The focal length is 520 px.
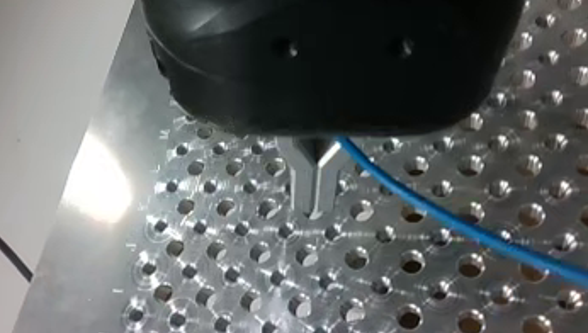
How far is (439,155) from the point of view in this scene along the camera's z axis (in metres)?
0.211

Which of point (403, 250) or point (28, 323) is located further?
point (28, 323)

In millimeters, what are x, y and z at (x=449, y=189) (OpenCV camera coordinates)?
(61, 9, 204)

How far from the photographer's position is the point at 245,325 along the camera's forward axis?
203 millimetres

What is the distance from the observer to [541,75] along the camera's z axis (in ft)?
0.705

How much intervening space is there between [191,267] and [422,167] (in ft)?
0.347

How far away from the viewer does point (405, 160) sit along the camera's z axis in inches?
8.46

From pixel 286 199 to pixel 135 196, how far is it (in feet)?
0.252

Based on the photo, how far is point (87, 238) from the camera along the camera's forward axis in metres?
0.242

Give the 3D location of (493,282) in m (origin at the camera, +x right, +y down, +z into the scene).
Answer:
(0.070, 0.041, 0.184)

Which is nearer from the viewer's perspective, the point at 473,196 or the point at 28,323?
the point at 473,196

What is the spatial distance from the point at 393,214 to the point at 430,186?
1.9cm

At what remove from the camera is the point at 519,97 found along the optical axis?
213 mm

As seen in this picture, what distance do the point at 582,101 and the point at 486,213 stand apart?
59 mm

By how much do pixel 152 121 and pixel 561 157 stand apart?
0.187 m

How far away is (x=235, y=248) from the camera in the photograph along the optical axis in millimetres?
219

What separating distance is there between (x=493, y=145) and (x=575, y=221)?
0.041 m

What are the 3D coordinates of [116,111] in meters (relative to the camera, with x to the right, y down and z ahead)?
(-0.096, -0.030, 0.276)

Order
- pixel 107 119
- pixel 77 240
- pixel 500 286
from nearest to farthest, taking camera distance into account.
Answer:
pixel 500 286
pixel 77 240
pixel 107 119

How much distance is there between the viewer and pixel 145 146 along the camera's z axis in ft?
0.848

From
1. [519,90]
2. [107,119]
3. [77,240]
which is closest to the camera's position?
[519,90]

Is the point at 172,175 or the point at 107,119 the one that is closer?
the point at 172,175

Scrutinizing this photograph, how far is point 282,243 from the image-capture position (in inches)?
8.40
